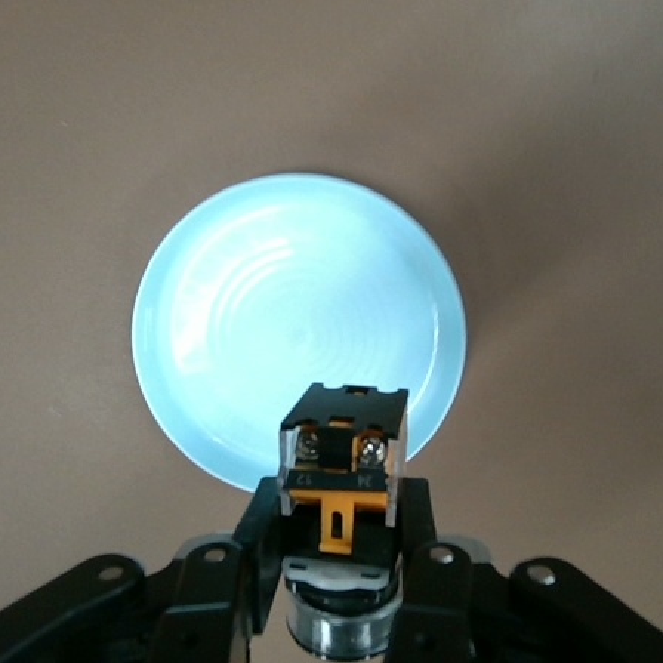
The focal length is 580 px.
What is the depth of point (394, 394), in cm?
16.6
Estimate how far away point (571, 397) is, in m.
0.355
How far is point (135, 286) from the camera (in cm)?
33.2
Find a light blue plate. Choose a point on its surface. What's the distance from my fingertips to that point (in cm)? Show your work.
Where the fingertips would meet: at (341, 531), depth ≈ 16.4 cm
Light blue plate: at (295, 281), depth ≈ 32.8 cm
Forward = object depth - fingertip depth = 32.8 - 16.4 = 16.4 cm
Right of the fingertips ≈ -3.7 cm
Down from the fingertips ≈ -8.1 cm
Total distance = sqrt(forward^2 + right^2 + down^2) = sqrt(16.4^2 + (-3.7)^2 + (-8.1)^2) = 18.7 cm
